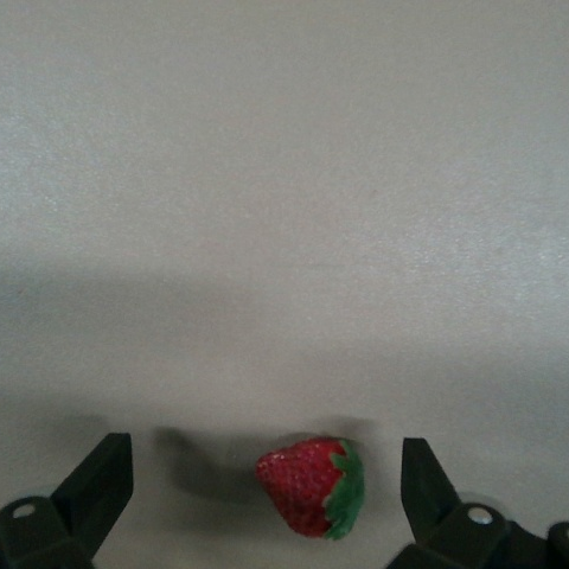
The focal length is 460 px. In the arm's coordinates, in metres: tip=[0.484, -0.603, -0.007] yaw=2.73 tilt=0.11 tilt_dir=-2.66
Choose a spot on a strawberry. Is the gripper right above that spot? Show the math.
Strawberry: at (312, 479)
Going straight down, the gripper lands at: (267, 463)
Error right in the picture ≈ 0.015 m
Error up in the picture ≈ 0.001 m
Picture right, in the arm's axes = (cos(yaw), sin(yaw)) = (cos(2.73), sin(2.73)) = (-0.916, 0.400)
Picture up, in the arm's axes = (-sin(yaw), cos(yaw)) = (-0.400, -0.916)
Move = error right × picture right + error up × picture up = 0.015 × (-0.916, 0.400) + 0.001 × (-0.400, -0.916) = (-0.014, 0.005) m
Target = tip + move = (0.484, -0.603) + (-0.014, 0.005) = (0.470, -0.598) m
Length of the move = √((-0.014)² + 0.005²) = 0.015 m
Lined up (within 0.02 m)? 0.015 < 0.02, so yes
